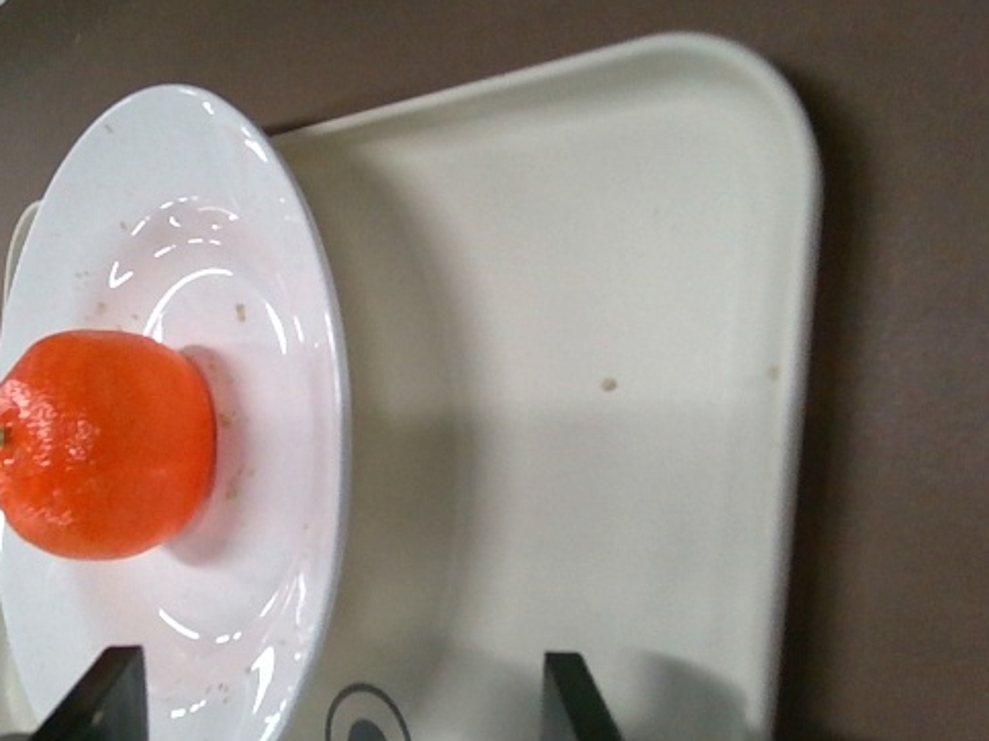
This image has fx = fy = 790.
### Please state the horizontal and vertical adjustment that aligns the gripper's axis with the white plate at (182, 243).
left by 62 mm, up by 97 mm

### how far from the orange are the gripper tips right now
around 108 mm

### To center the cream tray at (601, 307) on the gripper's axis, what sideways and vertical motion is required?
right by 54 mm, up by 77 mm

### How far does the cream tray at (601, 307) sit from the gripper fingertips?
around 95 mm

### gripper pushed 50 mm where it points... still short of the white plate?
yes

